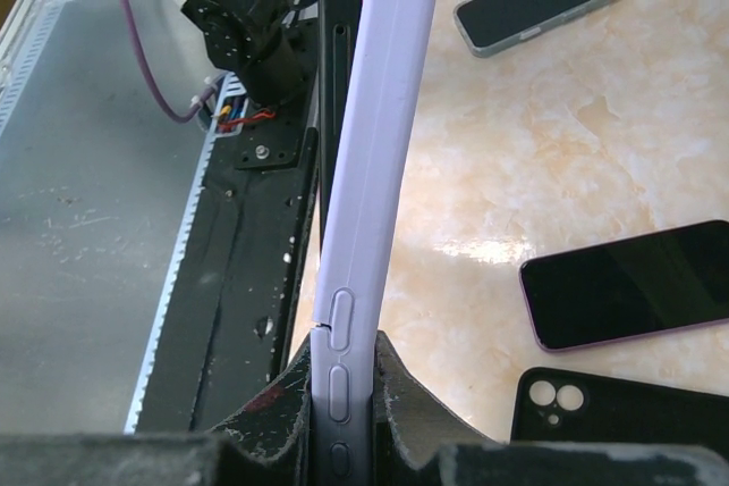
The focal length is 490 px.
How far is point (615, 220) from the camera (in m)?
0.365
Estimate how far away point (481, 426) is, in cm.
33.7
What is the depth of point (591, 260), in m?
0.350
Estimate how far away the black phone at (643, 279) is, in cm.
34.9
